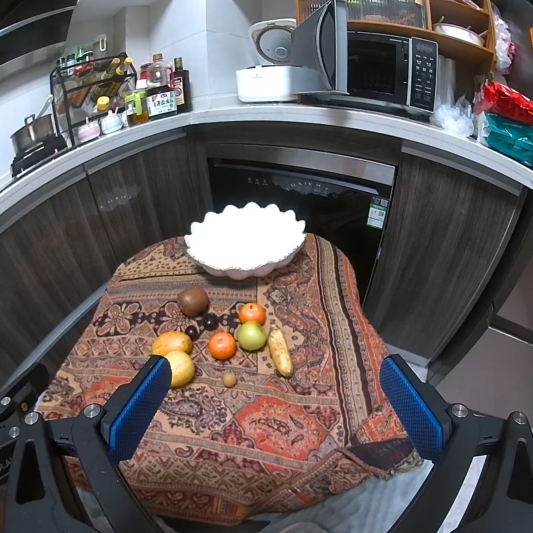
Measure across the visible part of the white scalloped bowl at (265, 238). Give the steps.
True size ≈ 27.6 cm
Opposite edges: (186, 248), (304, 233)
Size in pixels = sqrt((304 - 186)^2 + (248 - 233)^2) = 119 px
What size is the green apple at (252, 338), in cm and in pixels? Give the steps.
True size ≈ 4.8 cm
Opposite edges: (243, 323), (258, 349)
Size in pixels = sqrt((258 - 243)^2 + (349 - 323)^2) = 30 px
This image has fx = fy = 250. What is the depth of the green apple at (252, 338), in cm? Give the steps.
Depth = focal length * true size / size in pixels = 250 * 4.8 / 30 = 40.0 cm
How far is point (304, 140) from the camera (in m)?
0.574
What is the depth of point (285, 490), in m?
0.240
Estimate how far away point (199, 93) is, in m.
0.757
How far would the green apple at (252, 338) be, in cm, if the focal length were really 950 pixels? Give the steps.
Depth = focal length * true size / size in pixels = 950 * 4.8 / 30 = 152.0 cm
